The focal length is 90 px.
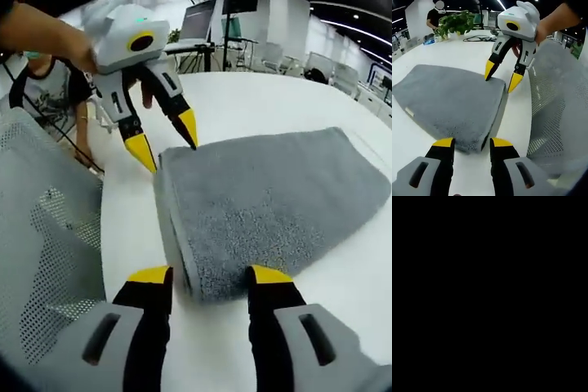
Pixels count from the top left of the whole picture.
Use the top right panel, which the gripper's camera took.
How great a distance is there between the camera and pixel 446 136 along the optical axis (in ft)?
0.381

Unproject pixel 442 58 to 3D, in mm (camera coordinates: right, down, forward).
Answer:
(-215, -190, 334)

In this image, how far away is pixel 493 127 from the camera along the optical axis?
0.504ft

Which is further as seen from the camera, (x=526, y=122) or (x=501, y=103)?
(x=501, y=103)

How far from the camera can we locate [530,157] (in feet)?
0.384

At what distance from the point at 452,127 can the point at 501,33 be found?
9.39 inches

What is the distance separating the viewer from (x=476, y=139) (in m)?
0.127

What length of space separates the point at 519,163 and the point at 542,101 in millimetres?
182

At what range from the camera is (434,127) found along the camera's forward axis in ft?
0.383

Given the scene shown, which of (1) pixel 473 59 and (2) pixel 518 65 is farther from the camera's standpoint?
(1) pixel 473 59

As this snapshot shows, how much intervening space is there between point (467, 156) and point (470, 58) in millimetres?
344

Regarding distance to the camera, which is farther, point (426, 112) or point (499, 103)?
point (499, 103)

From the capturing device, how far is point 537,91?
225mm

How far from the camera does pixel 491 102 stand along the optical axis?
0.589 ft

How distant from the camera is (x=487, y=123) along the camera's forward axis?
148 millimetres

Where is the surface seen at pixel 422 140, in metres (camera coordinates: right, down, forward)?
(-0.126, 0.083, 0.112)

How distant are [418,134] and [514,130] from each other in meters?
0.192
